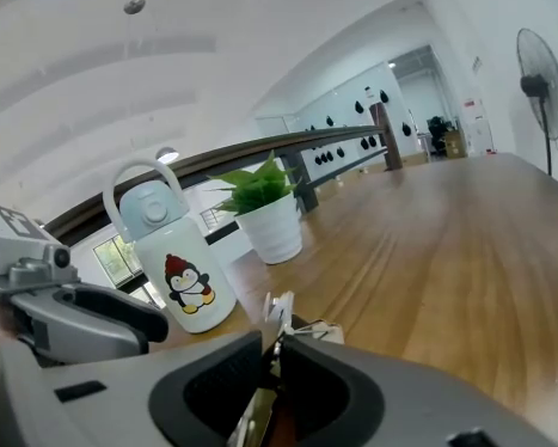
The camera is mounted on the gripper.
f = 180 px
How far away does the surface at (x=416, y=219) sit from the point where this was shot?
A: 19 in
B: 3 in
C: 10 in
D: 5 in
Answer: C
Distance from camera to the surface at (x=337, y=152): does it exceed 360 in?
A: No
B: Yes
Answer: A
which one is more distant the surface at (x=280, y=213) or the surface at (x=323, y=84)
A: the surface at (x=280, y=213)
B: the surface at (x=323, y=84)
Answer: B
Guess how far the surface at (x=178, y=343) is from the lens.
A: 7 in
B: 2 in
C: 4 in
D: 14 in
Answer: A
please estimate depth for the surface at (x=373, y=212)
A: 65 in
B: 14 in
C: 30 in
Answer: B
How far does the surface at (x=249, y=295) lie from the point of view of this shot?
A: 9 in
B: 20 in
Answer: A
